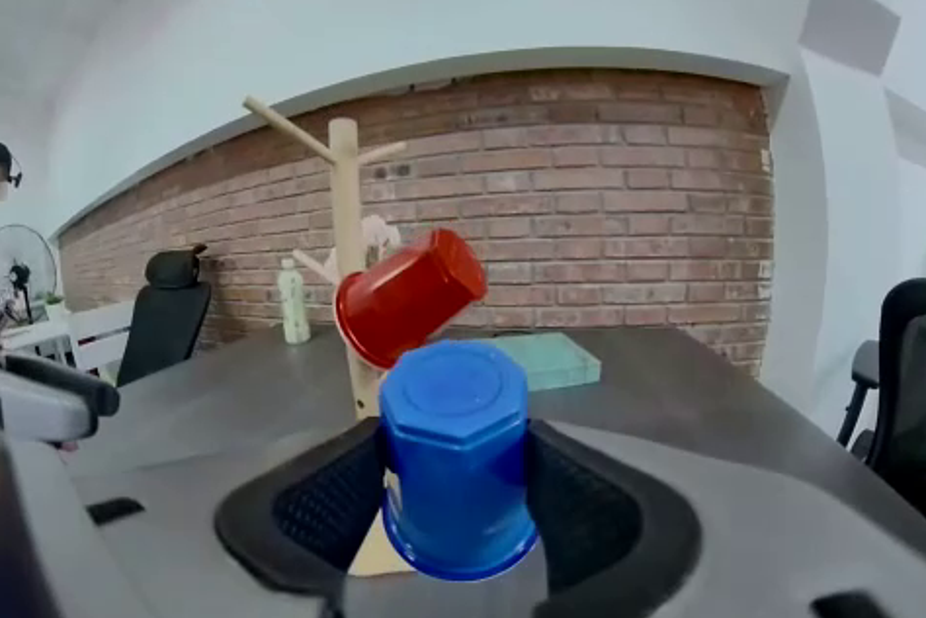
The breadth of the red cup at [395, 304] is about 50 mm.
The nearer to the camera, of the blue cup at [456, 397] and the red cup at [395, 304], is the blue cup.
